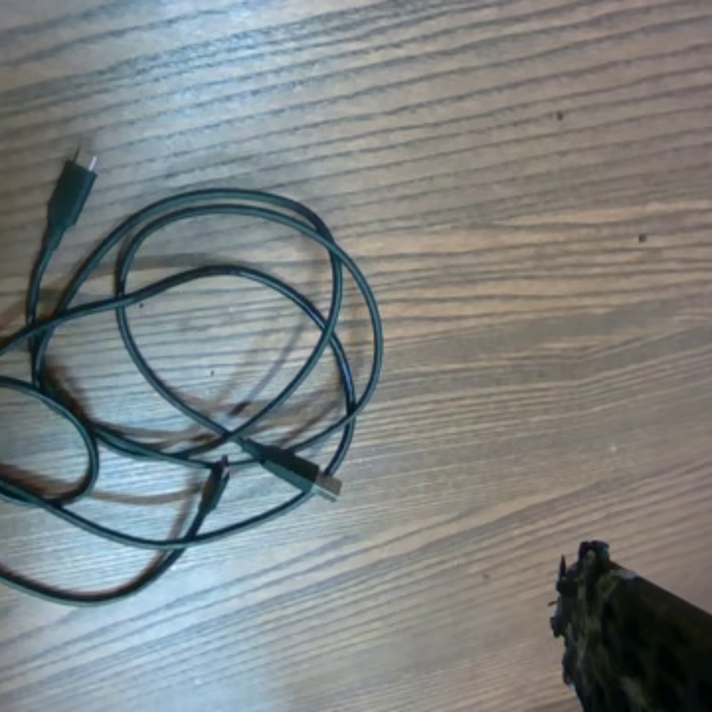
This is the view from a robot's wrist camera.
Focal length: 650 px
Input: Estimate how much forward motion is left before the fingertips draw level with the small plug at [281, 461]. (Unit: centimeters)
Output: 17.2
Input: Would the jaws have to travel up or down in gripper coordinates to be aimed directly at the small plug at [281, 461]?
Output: down
